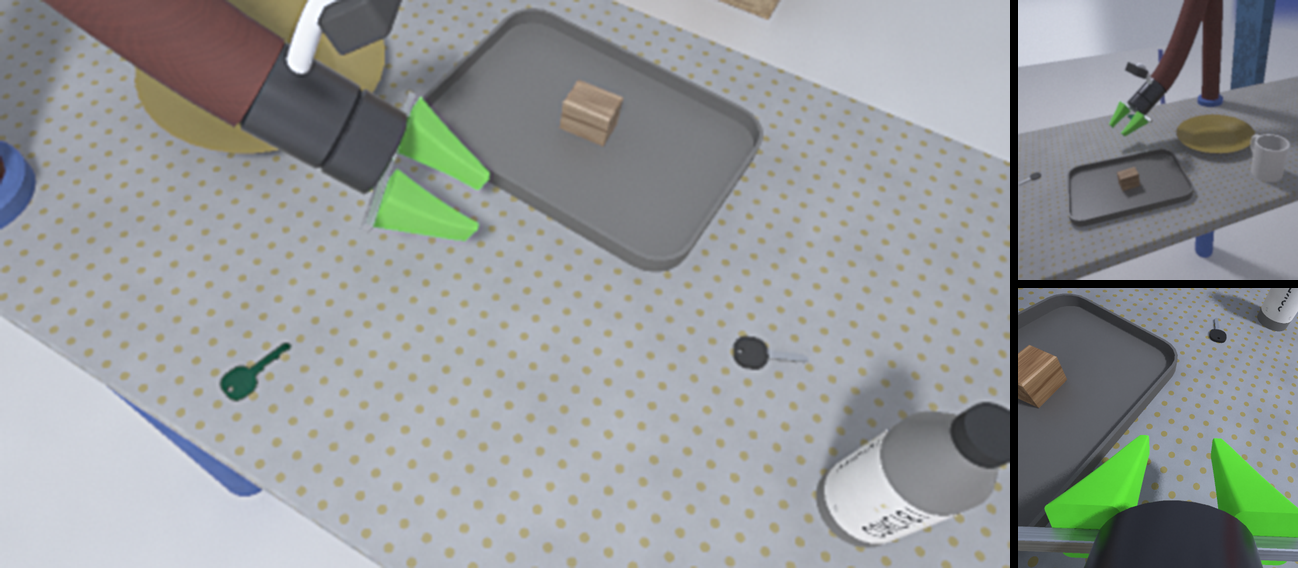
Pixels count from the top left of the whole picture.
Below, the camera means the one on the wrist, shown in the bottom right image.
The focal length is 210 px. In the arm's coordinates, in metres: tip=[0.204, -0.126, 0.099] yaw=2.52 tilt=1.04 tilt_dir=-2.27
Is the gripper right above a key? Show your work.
Key: at (1217, 333)
Spot straight below the gripper: (1170, 471)
Error right in the picture ≈ 0.056 m
Error up in the picture ≈ 0.214 m
Picture right, in the arm's axes = (cos(yaw), sin(yaw)) = (cos(2.52), sin(2.52)) = (-0.813, 0.582)
Picture up, in the arm's axes = (-sin(yaw), cos(yaw)) = (-0.582, -0.813)
Move = error right · picture right + error up · picture up = 0.056 · (-0.813, 0.582) + 0.214 · (-0.582, -0.813) = (-0.170, -0.141) m
Target = tip + move = (0.204, -0.126) + (-0.170, -0.141) = (0.034, -0.267) m
Distance to move = √((-0.170)² + (-0.141)²) = 0.221 m
Lined up (within 0.02 m)? 0.221 ≥ 0.02, so no
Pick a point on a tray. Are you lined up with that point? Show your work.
Tray: at (1077, 409)
Spot straight below the gripper: (1170, 471)
Error right in the picture ≈ -0.100 m
Error up in the picture ≈ 0.055 m
Picture right, in the arm's axes = (cos(yaw), sin(yaw)) = (cos(2.52), sin(2.52)) = (-0.813, 0.582)
Picture up, in the arm's axes = (-sin(yaw), cos(yaw)) = (-0.582, -0.813)
Move = error right · picture right + error up · picture up = -0.100 · (-0.813, 0.582) + 0.055 · (-0.582, -0.813) = (0.049, -0.103) m
Target = tip + move = (0.204, -0.126) + (0.049, -0.103) = (0.253, -0.229) m
Distance to move = √(0.049² + (-0.103)²) = 0.114 m
Lined up (within 0.02 m)? 0.114 ≥ 0.02, so no
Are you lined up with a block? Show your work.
Block: at (1032, 375)
Spot straight below the gripper: (1170, 471)
Error right in the picture ≈ -0.131 m
Error up in the picture ≈ 0.063 m
Picture right, in the arm's axes = (cos(yaw), sin(yaw)) = (cos(2.52), sin(2.52)) = (-0.813, 0.582)
Picture up, in the arm's axes = (-sin(yaw), cos(yaw)) = (-0.582, -0.813)
Move = error right · picture right + error up · picture up = -0.131 · (-0.813, 0.582) + 0.063 · (-0.582, -0.813) = (0.070, -0.127) m
Target = tip + move = (0.204, -0.126) + (0.070, -0.127) = (0.274, -0.253) m
Distance to move = √(0.070² + (-0.127)²) = 0.145 m
Lined up (within 0.02 m)? 0.145 ≥ 0.02, so no
